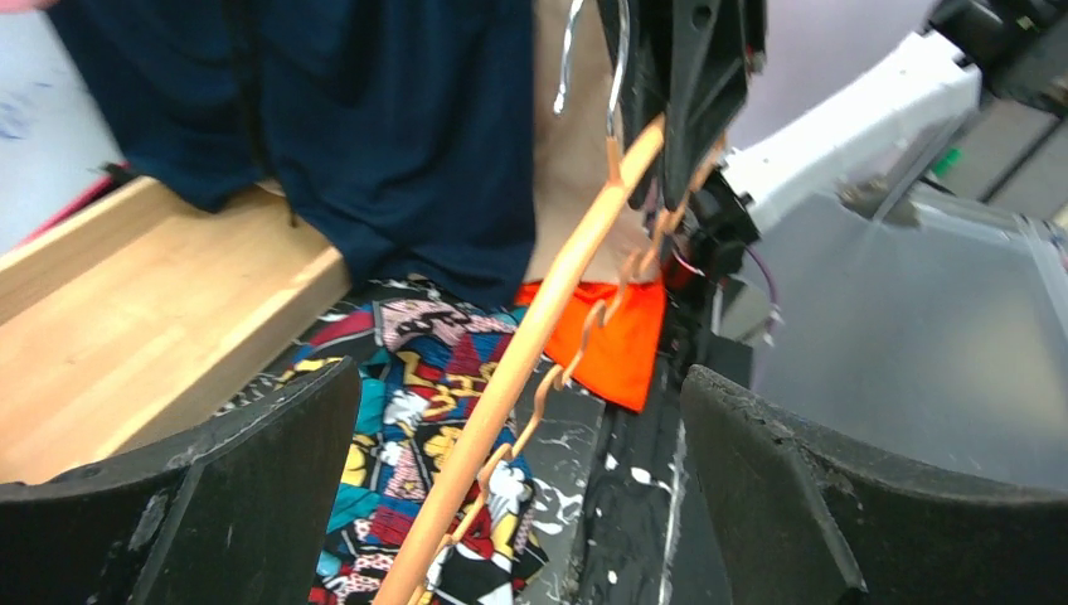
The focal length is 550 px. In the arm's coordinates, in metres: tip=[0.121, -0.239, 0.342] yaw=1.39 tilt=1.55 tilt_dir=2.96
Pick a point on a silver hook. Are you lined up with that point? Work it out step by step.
Silver hook: pixel (566, 66)
Where the gripper would land if it went straight down: (503, 431)
Offset right in the image ≈ 0.050 m
Offset up in the image ≈ 0.373 m
Image right, in the arm's axes = (cos(yaw), sin(yaw)) = (cos(1.39), sin(1.39)) = (0.180, 0.984)
Image up, in the arm's axes = (-sin(yaw), cos(yaw)) = (-0.984, 0.180)
Move = offset right × image right + offset up × image up = 0.050 × (0.180, 0.984) + 0.373 × (-0.984, 0.180) = (-0.358, 0.116) m
Target = tip + move = (0.121, -0.239) + (-0.358, 0.116) = (-0.237, -0.123) m
Distance to move = √((-0.358)² + 0.116²) = 0.376 m
Lined up (within 0.02 m)? 0.376 ≥ 0.02, so no
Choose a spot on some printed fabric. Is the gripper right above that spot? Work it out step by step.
Printed fabric: pixel (428, 345)
Where the gripper would land if it went straight down: (503, 431)
Offset right in the image ≈ -0.046 m
Offset up in the image ≈ 0.182 m
Image right, in the arm's axes = (cos(yaw), sin(yaw)) = (cos(1.39), sin(1.39)) = (0.180, 0.984)
Image up, in the arm's axes = (-sin(yaw), cos(yaw)) = (-0.984, 0.180)
Move = offset right × image right + offset up × image up = -0.046 × (0.180, 0.984) + 0.182 × (-0.984, 0.180) = (-0.187, -0.013) m
Target = tip + move = (0.121, -0.239) + (-0.187, -0.013) = (-0.066, -0.252) m
Distance to move = √((-0.187)² + (-0.013)²) = 0.187 m
Lined up (within 0.02 m)? 0.187 ≥ 0.02, so no
